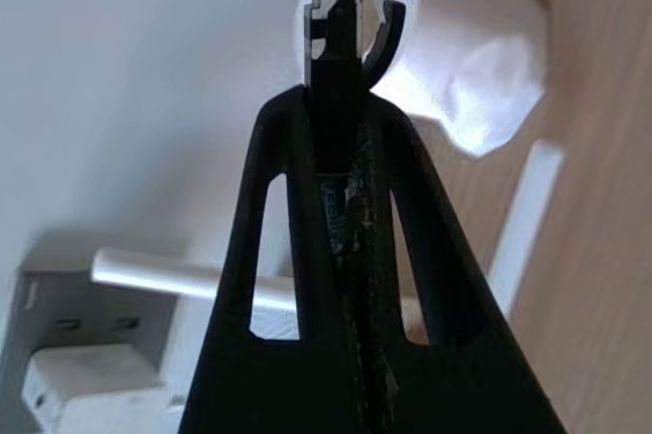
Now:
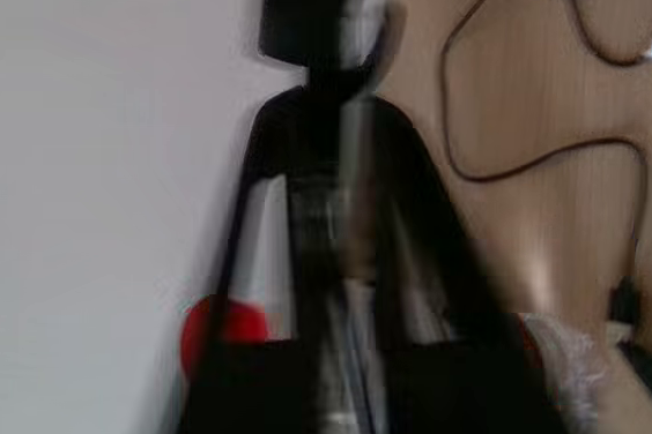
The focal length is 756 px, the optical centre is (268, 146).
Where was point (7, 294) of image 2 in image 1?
out of view
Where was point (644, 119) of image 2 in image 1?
out of view
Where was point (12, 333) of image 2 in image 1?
out of view
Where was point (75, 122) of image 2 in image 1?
out of view
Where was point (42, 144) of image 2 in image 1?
out of view
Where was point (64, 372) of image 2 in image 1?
out of view
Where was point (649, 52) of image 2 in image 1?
out of view
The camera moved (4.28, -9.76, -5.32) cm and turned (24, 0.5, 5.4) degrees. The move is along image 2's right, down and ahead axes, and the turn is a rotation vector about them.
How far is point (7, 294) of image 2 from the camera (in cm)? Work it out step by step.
Match in image 1: out of view, so can't triangulate
Estimated depth ≈ 41.0 cm
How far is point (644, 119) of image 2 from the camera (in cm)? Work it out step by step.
Match in image 1: out of view, so can't triangulate
Estimated depth ≈ 39.8 cm
